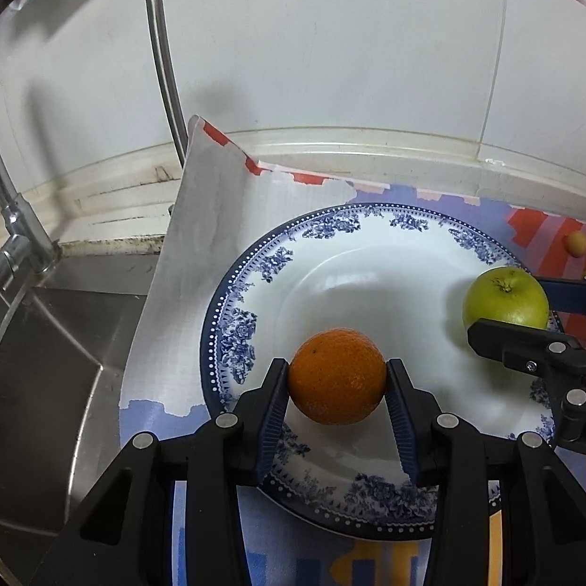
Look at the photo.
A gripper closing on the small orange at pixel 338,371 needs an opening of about thirty-seven millimetres.
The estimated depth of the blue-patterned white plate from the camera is one hundred eighty-six millimetres.
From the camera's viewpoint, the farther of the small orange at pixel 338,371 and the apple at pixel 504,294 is the apple.
